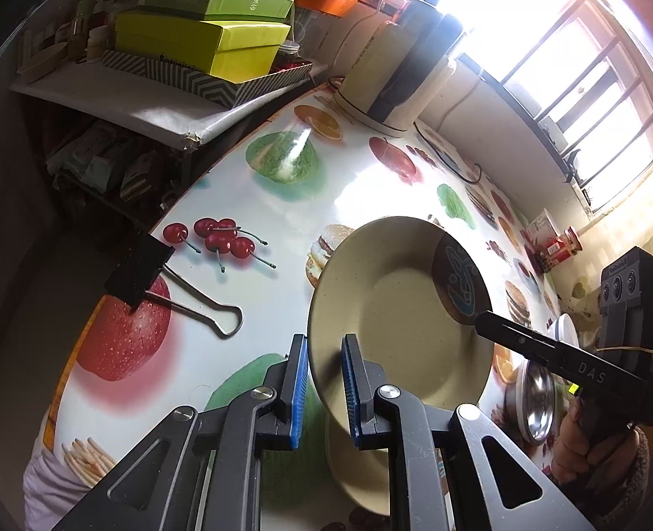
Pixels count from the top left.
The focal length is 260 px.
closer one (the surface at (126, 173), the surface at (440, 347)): The surface at (440, 347)
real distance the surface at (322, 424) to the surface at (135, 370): 0.12m
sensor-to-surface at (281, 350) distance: 0.16m
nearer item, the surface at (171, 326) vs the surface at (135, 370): The surface at (135, 370)
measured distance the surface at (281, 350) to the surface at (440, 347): 0.10m
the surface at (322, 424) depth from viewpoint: 0.14m
